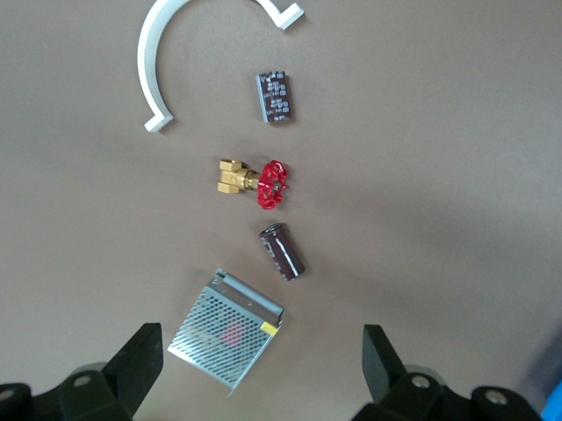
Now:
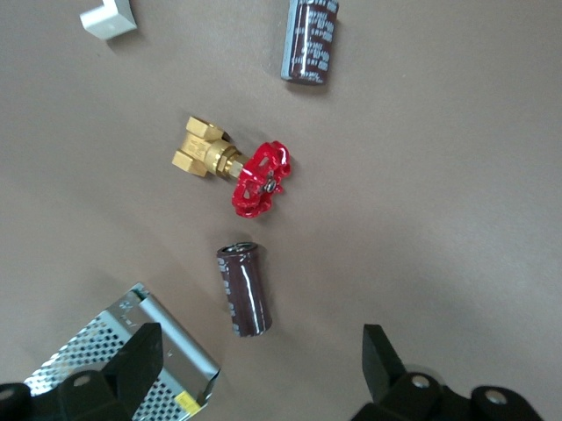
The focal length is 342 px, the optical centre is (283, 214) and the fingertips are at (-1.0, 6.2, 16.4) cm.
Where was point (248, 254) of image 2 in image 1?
[277, 230]
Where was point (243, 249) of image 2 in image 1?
[274, 228]
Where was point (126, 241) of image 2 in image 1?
[204, 244]
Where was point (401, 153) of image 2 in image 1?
[353, 141]
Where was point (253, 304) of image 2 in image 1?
[289, 260]
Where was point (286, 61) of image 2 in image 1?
[264, 114]
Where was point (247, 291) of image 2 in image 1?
[283, 253]
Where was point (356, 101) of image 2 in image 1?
[314, 119]
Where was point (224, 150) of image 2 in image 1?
[245, 174]
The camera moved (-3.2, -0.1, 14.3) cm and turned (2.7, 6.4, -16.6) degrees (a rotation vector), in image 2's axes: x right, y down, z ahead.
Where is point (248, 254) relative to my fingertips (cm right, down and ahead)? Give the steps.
In image 1: (277, 230)
Lens distortion: small
Without the rotation = (277, 230) rotated by (-2.7, -6.4, 16.6) degrees = (232, 238)
Parallax in x = 232 - 248 = -16 px
Pixels from centre = 232 - 283 = -51 px
Depth = (focal length * move right - pixels from centre * move ahead) / parallax = (342 * (-3.2) - (-51) * 14.3) / (-16) = (-1094.4 - (-729.3)) / (-16) = -365.1 / (-16) = 22.8 cm
Right of the camera = (x - centre x) * depth / focal length = (248 - 283) * 22.8 / 342 = -2.3 cm
Down from the camera = (y - centre y) * depth / focal length = (254 - 214) * 22.8 / 342 = 2.7 cm
Offset = (right, down, depth) - fingertips = (-2.3, 2.7, 22.8) - (-1.0, 6.2, 16.4) = (-1.3, -3.5, 6.4) cm
Would the fingertips close on that exact spot? no
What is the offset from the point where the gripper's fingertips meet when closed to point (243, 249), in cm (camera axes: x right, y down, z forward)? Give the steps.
In image 1: (274, 228)
Lens distortion: small
Without the rotation = (274, 228) rotated by (-2.7, -6.4, 16.6) degrees = (230, 235)
Parallax in y = 235 - 249 = -14 px
Pixels from centre = 235 - 214 = 21 px
Depth = (focal length * move down - pixels from centre * move ahead) / parallax = (342 * (-0.1) - 21 * 14.3) / (-14) = (-34.2 - 300.3) / (-14) = -334.5 / (-14) = 23.9 cm
Right of the camera = (x - centre x) * depth / focal length = (243 - 283) * 23.9 / 342 = -2.8 cm
Down from the camera = (y - centre y) * depth / focal length = (249 - 214) * 23.9 / 342 = 2.4 cm
Offset = (right, down, depth) - fingertips = (-2.8, 2.4, 23.9) - (-1.0, 6.2, 16.4) = (-1.8, -3.8, 7.5) cm
Would the fingertips close on that exact spot? no
